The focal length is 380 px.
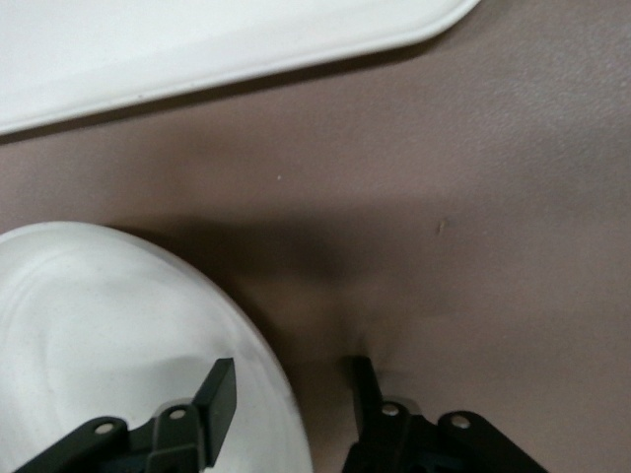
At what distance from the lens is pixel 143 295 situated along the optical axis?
0.16m

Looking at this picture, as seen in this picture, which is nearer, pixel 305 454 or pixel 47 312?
pixel 305 454

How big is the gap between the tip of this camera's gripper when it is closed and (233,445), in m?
0.04

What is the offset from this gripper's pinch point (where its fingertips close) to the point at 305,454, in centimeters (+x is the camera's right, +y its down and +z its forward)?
(0.6, 2.7, -1.3)

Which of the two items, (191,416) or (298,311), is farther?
(298,311)

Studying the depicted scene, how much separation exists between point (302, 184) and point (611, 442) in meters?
0.14

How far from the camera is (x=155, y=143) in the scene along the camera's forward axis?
155mm

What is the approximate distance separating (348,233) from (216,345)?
73 millimetres

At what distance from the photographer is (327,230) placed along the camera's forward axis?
143 mm

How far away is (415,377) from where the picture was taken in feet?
0.47

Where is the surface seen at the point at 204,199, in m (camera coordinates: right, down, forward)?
(-0.046, -0.016, 0.154)

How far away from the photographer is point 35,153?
17.2 centimetres

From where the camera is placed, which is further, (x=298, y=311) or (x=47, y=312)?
(x=47, y=312)

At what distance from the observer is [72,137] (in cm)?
16.5

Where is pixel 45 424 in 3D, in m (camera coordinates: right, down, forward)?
(-0.139, 0.095, 0.194)

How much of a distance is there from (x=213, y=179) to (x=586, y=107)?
0.13 m

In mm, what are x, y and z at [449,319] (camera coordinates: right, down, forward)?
(47, 30, 138)

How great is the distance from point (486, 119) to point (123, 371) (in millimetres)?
183

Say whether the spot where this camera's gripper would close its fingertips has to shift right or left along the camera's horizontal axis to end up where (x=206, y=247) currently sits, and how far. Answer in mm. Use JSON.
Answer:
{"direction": "left", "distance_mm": 35}

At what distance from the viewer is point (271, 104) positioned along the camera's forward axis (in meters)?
0.14

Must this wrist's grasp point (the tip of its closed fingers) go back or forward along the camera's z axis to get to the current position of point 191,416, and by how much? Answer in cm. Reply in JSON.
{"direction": "back", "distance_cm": 5.0}

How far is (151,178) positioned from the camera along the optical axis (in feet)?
0.52

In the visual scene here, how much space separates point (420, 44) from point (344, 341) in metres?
0.11

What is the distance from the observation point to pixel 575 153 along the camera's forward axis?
0.12 metres

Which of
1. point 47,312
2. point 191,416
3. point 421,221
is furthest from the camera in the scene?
point 47,312

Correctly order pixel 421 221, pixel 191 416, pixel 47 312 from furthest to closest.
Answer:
pixel 47 312
pixel 421 221
pixel 191 416

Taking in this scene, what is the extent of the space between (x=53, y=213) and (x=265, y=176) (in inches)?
4.22
